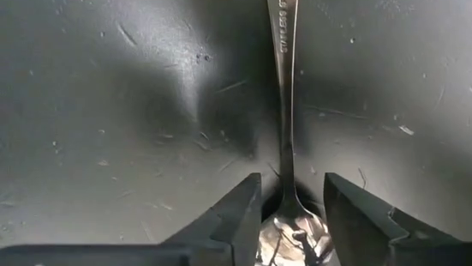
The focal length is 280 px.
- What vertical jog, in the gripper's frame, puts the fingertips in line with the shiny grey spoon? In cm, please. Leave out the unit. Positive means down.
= 3.4
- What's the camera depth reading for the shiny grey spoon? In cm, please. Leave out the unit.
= 12.6
